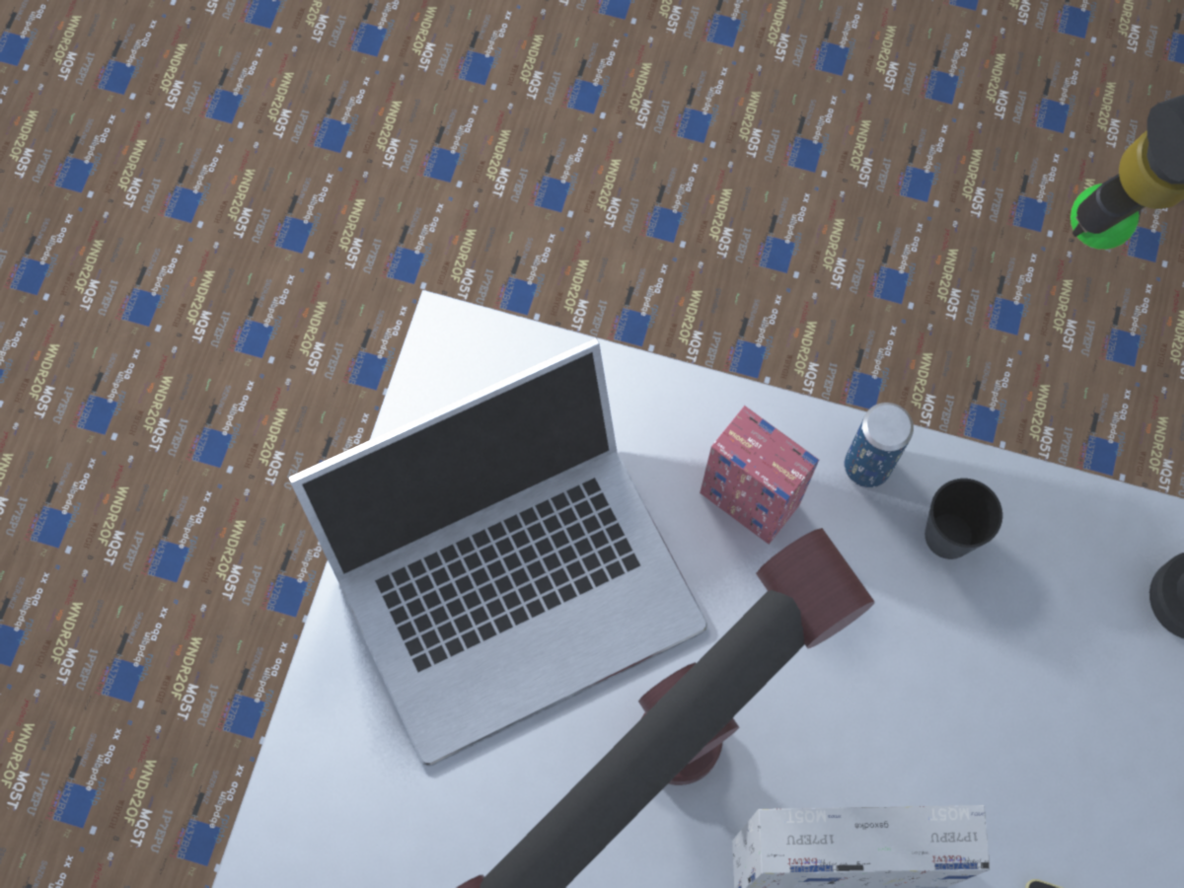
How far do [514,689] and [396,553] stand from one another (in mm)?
196

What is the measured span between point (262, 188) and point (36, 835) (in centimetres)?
103.9

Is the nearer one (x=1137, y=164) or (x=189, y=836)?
(x=1137, y=164)

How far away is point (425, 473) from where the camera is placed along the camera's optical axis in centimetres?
177.3

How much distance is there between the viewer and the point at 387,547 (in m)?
1.846

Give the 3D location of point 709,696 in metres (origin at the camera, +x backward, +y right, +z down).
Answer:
(-1.393, 0.095, 0.202)

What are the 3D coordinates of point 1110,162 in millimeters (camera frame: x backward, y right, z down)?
(-2794, 835, -454)

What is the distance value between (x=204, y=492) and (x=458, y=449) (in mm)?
937

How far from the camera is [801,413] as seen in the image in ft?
6.359

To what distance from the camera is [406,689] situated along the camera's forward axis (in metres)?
1.818

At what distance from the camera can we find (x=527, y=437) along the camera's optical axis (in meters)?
1.807

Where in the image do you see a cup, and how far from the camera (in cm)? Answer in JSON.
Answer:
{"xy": [962, 518], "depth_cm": 189.6}

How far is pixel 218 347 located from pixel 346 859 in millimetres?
1110

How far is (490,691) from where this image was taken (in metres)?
1.819

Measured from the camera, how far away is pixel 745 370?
8.749 ft

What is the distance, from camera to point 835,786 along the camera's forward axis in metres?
1.804

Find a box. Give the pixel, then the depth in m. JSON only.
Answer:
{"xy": [861, 848], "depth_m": 1.533}

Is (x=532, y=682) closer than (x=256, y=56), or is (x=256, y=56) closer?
(x=532, y=682)
